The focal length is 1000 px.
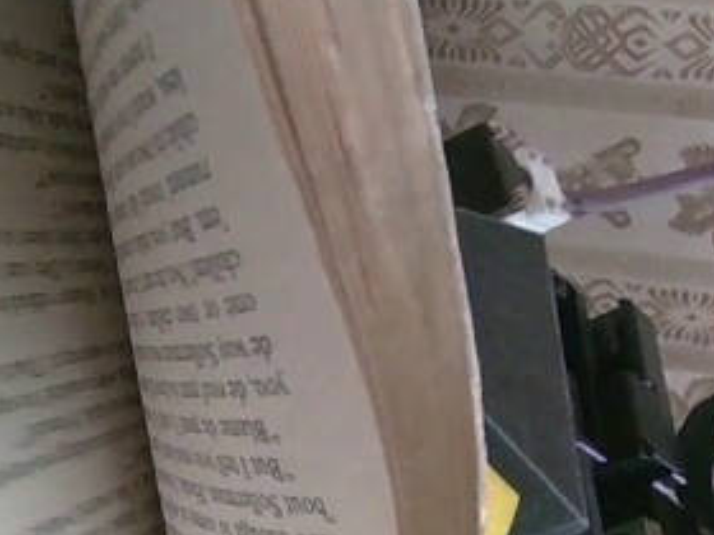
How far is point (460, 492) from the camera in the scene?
0.263 feet

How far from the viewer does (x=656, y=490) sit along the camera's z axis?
0.189m

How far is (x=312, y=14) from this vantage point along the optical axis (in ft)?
0.257

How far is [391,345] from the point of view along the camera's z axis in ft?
0.265

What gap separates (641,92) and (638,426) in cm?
33.0

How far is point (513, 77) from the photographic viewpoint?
0.500m

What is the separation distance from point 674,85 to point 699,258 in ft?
0.298

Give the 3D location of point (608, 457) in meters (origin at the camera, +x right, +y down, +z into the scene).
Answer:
(0.048, 0.036, 0.184)

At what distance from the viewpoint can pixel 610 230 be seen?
0.516 metres

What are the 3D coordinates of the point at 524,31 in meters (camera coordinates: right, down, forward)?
(0.081, -0.113, 0.490)

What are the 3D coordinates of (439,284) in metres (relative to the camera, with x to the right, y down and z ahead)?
(0.007, 0.001, 0.079)

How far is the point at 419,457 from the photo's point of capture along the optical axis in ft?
0.266

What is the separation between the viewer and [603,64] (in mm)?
484

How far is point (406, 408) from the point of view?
0.081 metres
